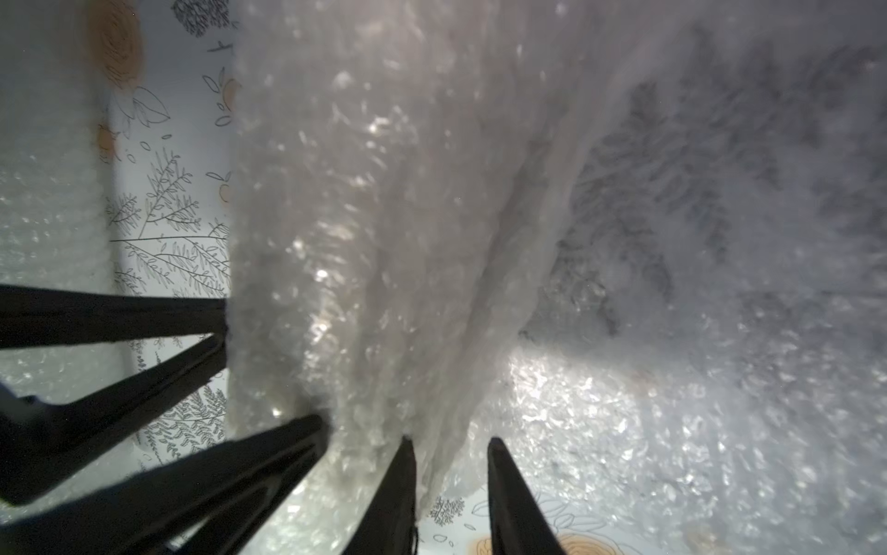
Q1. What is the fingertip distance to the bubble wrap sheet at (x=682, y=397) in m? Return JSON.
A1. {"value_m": 0.082}

